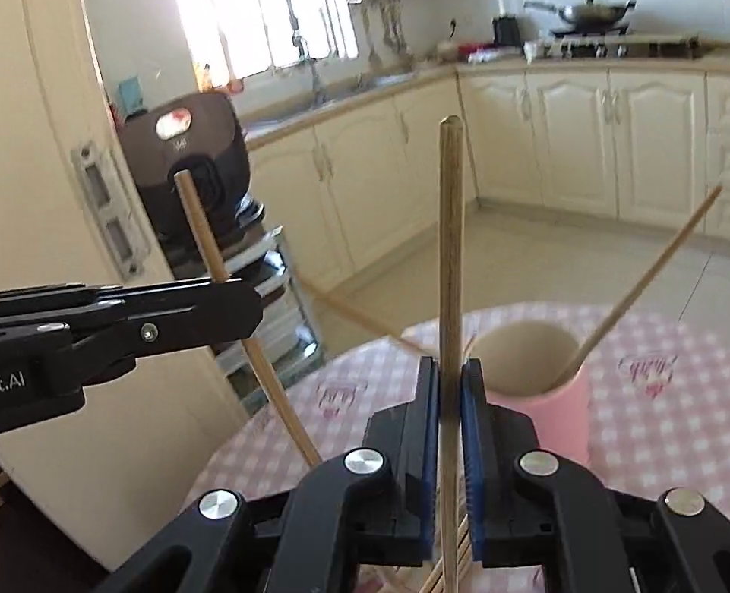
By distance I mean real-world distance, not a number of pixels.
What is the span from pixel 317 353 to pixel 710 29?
2.082m

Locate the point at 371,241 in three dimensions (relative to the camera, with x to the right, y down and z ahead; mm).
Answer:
(25, -237, 2039)

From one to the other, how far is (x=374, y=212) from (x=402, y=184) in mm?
196

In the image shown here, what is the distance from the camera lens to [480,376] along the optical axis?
11.1 centimetres

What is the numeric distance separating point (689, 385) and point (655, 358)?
1.87 inches

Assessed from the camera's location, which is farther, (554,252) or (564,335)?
(554,252)

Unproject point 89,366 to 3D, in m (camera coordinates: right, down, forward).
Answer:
(-0.068, 0.018, 0.099)

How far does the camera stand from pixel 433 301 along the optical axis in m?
1.832

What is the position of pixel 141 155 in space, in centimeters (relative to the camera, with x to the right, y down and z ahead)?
(-44.0, -25.6, 80.4)

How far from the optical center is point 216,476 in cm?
41.1

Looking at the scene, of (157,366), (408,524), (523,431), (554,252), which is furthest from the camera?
(554,252)

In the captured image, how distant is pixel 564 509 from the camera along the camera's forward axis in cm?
6.4

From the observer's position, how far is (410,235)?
2.177 m

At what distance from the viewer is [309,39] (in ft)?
7.383

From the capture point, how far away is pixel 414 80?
6.368ft

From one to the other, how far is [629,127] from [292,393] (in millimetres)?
1713

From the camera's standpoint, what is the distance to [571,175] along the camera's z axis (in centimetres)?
190.1

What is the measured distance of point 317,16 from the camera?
88.02 inches

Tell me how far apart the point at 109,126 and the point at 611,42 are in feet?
6.182

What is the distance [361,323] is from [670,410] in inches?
60.68

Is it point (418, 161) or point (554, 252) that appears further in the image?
point (418, 161)

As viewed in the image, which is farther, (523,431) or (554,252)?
(554,252)

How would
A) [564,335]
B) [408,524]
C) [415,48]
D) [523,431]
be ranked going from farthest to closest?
[415,48], [564,335], [523,431], [408,524]
